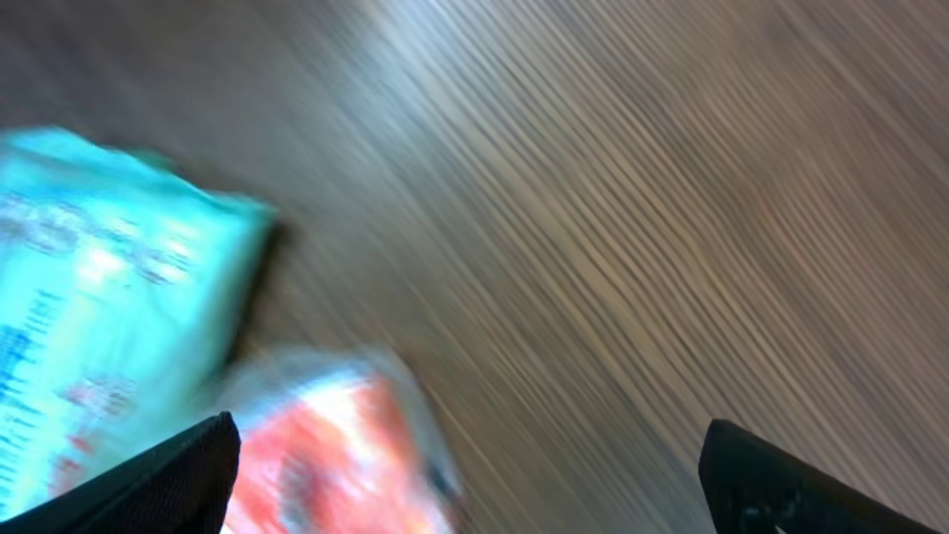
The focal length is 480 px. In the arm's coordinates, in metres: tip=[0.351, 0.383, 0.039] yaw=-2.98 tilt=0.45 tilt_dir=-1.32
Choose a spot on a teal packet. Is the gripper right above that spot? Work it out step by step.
Teal packet: at (129, 249)
Spot straight below the gripper: (477, 384)
Error right in the picture ≈ -0.090 m
Error up in the picture ≈ 0.039 m
Picture right, in the arm's axes = (cos(yaw), sin(yaw)) = (cos(-2.98), sin(-2.98)) = (-0.987, -0.161)
Picture up, in the arm's axes = (-sin(yaw), cos(yaw)) = (0.161, -0.987)
Move = error right × picture right + error up × picture up = -0.090 × (-0.987, -0.161) + 0.039 × (0.161, -0.987) = (0.095, -0.024) m
Target = tip + move = (0.351, 0.383) + (0.095, -0.024) = (0.446, 0.359) m
Length of the move = √(0.095² + (-0.024)²) = 0.098 m
Lined up (within 0.02 m)? 0.098 ≥ 0.02, so no
